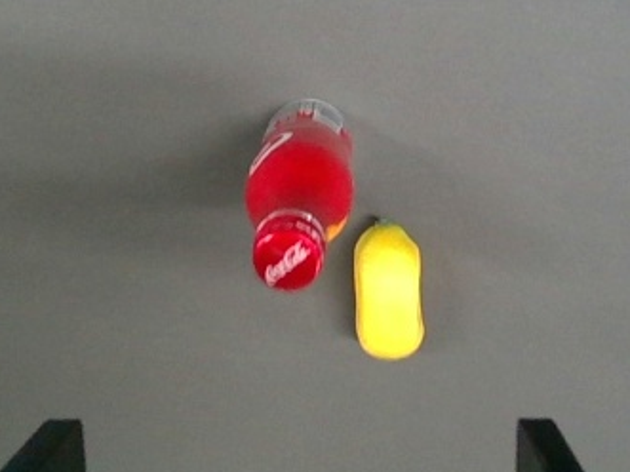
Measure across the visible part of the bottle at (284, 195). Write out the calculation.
Real span ≈ 4.9 cm
Opposite edges: (246, 195), (353, 195)
Span in the image = 353 - 246 = 107 px
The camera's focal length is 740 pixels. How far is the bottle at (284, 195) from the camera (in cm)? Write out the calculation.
Depth = focal length · real span / span in the image = 740 · 4.9 / 107 = 33.9 cm
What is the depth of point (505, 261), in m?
0.469
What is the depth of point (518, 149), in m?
0.446
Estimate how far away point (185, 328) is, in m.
0.482
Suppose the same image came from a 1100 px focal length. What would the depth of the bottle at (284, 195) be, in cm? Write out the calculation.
Depth = focal length · real span / span in the image = 1100 · 4.9 / 107 = 50.4 cm
